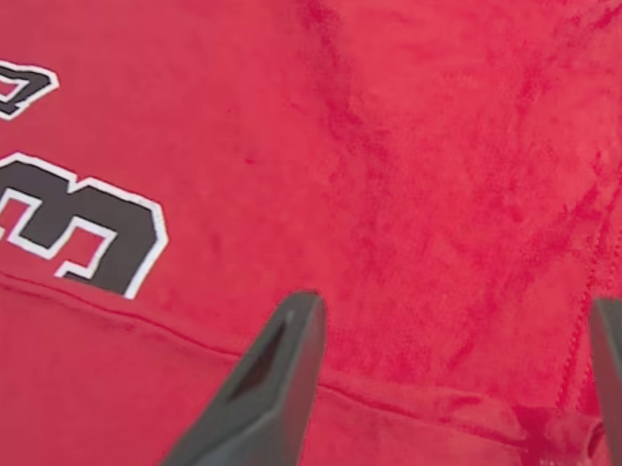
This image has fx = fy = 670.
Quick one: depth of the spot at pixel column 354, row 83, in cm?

Its depth is about 21.9cm.

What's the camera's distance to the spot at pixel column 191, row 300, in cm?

I'd estimate 19.9cm.

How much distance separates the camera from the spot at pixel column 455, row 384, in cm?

Roughly 16.4cm.

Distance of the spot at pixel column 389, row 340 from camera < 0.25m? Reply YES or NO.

YES

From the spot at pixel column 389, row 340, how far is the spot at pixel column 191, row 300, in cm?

~6.0cm

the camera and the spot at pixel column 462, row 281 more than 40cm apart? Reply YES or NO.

NO

